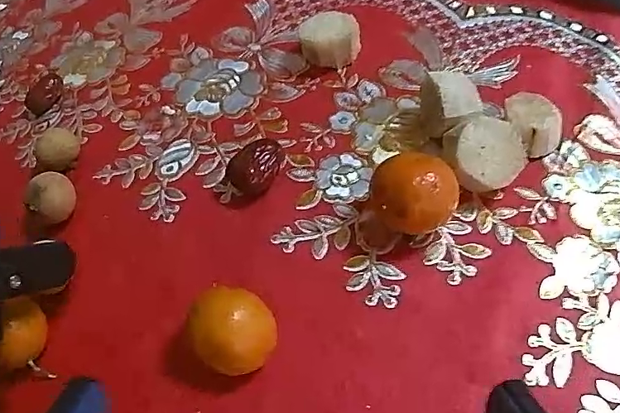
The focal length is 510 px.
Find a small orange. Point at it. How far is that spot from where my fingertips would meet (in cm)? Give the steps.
Where the fingertips would meet: at (299, 380), depth ≈ 12.9 cm
Small orange: at (232, 325), depth ≈ 17.0 cm
Forward = object depth - fingertip depth = 17.0 - 12.9 = 4.1 cm
Right of the fingertips ≈ -2.2 cm
Down from the fingertips ≈ -0.7 cm
Distance = √(forward² + right² + down²) = √(4.1² + (-2.2)² + (-0.7)²) = 4.7 cm
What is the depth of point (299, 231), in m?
0.218
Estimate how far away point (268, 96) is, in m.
0.261
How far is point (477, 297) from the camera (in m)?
0.191
